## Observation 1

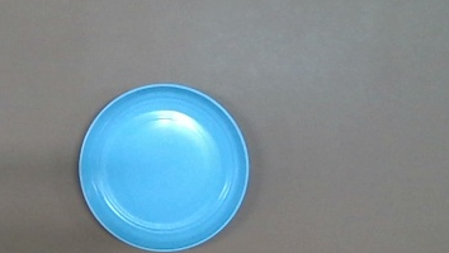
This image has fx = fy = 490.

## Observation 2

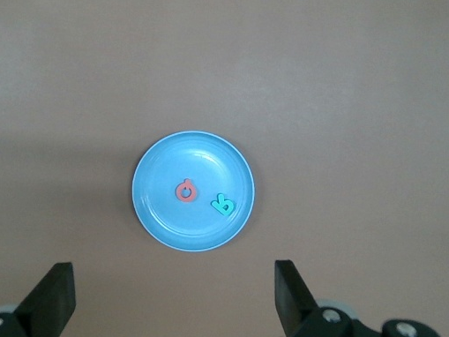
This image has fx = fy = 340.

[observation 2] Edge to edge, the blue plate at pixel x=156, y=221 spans 198 millimetres.
